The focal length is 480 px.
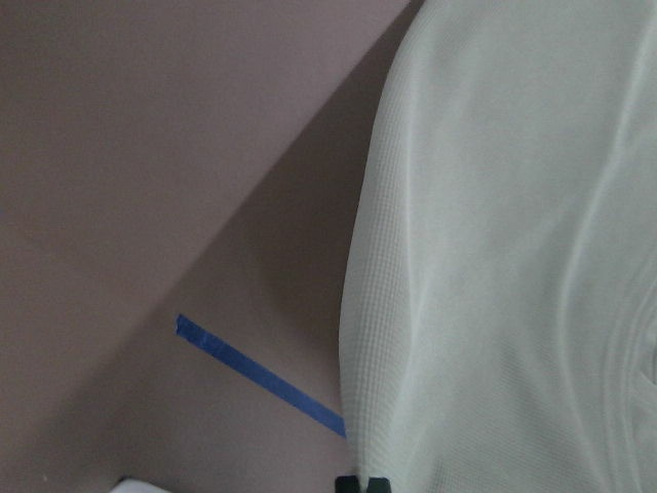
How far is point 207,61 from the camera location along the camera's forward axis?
262 millimetres

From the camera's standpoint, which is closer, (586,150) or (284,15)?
(284,15)

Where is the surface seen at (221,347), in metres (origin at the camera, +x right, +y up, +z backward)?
(-0.064, -0.058, -0.282)

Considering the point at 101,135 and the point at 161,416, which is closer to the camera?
the point at 101,135

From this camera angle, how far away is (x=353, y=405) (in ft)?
0.612

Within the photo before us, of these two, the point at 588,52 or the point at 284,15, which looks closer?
the point at 284,15

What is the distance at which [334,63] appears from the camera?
284 mm

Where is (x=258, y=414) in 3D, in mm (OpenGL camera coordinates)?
(-44, -102, -295)

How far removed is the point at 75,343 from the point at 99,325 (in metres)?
0.015

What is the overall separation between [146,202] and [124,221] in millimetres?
15

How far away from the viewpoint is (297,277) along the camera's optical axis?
0.292m

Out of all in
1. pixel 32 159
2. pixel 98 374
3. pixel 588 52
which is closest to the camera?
pixel 32 159

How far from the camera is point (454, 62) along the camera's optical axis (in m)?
0.277

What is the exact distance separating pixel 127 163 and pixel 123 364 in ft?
0.362

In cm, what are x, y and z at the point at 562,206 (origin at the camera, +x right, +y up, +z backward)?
(14.8, 2.7, -30.4)

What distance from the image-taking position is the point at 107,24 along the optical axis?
0.244 metres

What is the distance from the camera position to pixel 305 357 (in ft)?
0.987

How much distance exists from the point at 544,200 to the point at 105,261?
0.263 meters

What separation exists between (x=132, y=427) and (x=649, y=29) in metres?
0.401

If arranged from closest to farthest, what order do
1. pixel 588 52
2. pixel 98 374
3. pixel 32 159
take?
pixel 32 159, pixel 98 374, pixel 588 52

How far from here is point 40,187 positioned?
0.798ft

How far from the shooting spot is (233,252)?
27.8 cm
